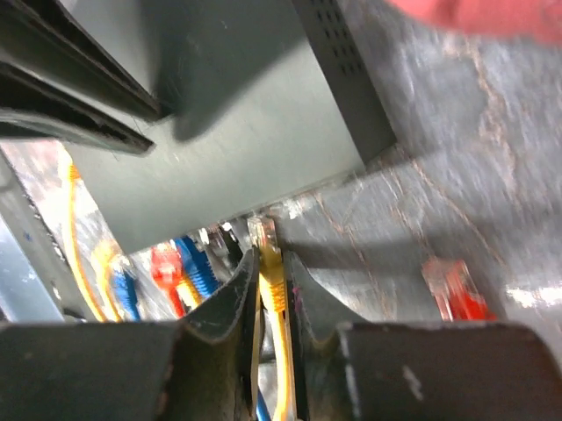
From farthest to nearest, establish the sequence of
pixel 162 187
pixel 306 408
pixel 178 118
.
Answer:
pixel 162 187 → pixel 178 118 → pixel 306 408

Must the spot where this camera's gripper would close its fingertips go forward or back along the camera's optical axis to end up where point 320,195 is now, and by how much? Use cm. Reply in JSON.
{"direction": "back", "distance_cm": 1.9}

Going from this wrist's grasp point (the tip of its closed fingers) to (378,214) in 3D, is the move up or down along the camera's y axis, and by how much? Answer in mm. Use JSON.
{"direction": "up", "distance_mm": 20}

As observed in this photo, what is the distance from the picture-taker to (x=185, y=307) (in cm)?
19.4

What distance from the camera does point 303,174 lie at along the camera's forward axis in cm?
9.9

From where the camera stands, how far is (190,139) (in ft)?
0.398

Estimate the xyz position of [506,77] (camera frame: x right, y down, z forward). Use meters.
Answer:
(0.055, -0.033, 0.083)

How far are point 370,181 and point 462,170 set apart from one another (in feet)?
0.093

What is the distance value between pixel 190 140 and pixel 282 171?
0.040 metres

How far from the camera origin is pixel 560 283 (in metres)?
0.094

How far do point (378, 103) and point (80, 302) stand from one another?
15.07 inches

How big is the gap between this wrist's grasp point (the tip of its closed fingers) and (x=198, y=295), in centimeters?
5.7

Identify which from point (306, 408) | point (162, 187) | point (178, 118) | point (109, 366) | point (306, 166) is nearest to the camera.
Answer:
point (109, 366)

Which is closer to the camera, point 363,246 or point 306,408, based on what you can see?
point 306,408

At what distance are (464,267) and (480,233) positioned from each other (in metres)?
0.012

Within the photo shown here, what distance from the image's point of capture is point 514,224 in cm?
9.5

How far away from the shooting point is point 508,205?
0.094 metres

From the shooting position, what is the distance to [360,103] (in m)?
0.093

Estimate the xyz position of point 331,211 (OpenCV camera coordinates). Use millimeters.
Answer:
(20, 0, 130)

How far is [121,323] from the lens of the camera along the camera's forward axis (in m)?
0.035

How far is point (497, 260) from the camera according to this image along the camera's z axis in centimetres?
10.1

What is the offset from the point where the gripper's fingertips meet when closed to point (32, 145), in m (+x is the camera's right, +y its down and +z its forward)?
(-0.199, -0.075, 0.129)

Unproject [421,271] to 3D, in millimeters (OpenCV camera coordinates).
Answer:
(49, 21, 118)

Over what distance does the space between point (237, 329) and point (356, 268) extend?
0.075 meters

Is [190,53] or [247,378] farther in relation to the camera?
[190,53]

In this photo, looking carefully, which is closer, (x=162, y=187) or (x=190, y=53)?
(x=190, y=53)

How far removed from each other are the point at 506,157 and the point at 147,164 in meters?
0.127
